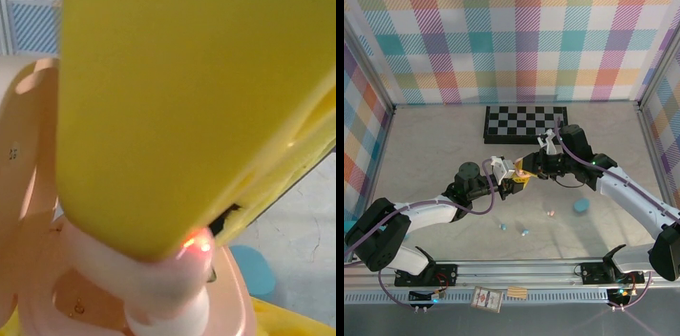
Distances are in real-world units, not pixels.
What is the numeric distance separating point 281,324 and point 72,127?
5.3cm

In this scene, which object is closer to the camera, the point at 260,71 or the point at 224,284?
the point at 260,71

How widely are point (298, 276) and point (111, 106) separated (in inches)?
14.65

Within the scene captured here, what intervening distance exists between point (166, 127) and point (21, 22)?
794 mm

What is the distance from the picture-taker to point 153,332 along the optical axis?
0.05m

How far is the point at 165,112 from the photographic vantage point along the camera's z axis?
3.6cm

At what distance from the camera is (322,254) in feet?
1.30

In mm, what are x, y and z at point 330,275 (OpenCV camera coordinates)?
(156, 104, 373)

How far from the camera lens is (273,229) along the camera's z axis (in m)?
0.42

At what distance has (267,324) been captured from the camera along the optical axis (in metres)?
0.07

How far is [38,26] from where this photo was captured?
716 mm

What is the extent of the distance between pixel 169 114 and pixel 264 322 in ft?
0.16

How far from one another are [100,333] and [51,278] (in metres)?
0.01

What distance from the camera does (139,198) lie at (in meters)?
0.04

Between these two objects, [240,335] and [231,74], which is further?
[240,335]

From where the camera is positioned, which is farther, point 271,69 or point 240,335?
point 240,335

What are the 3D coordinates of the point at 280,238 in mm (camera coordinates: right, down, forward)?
(120, 77, 413)

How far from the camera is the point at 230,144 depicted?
35 millimetres

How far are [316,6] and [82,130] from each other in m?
0.02

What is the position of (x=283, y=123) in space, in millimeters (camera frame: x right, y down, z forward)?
(10, -4, 34)

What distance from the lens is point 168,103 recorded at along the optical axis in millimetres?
36
